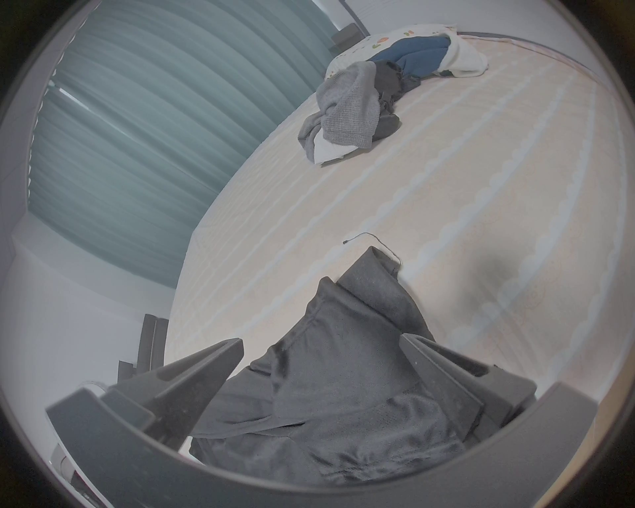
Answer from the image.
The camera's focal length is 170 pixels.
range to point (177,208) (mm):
1343
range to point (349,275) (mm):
169
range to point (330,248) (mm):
226
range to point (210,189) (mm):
1352
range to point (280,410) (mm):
150
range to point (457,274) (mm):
123
